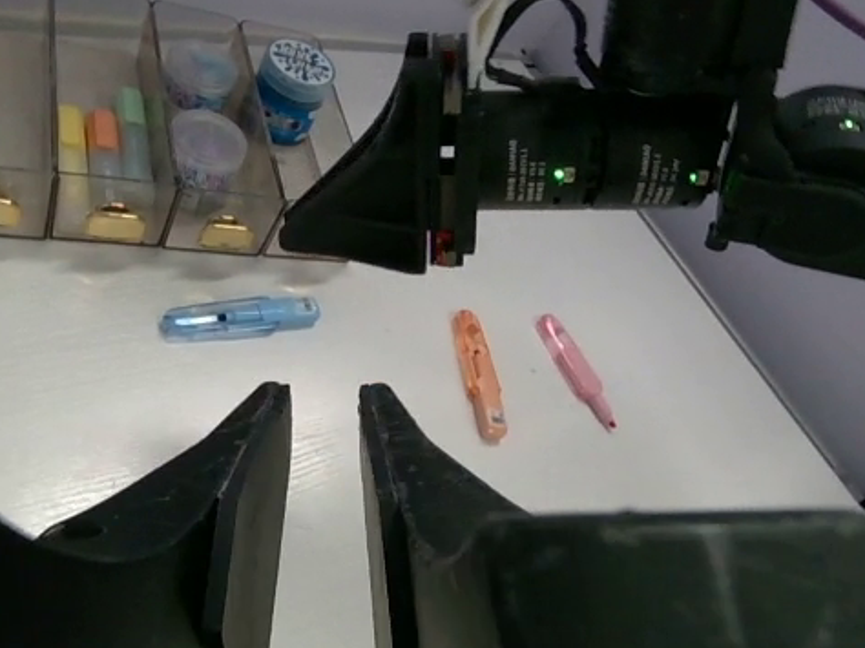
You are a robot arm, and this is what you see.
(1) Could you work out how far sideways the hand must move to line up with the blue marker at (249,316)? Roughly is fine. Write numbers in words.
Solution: sixty-six millimetres to the left
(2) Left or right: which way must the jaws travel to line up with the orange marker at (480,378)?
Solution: right
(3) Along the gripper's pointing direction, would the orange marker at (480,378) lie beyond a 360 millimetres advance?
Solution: no
